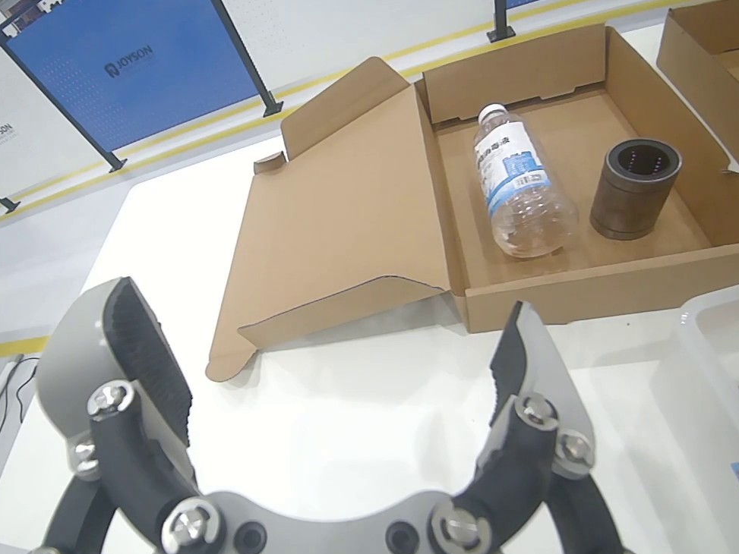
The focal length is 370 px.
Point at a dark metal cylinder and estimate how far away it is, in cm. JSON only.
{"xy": [622, 193], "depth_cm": 27.3}
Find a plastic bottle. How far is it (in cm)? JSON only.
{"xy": [531, 215], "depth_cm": 29.2}
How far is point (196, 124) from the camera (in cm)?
274.3
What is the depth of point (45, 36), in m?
2.226
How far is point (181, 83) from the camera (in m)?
2.468
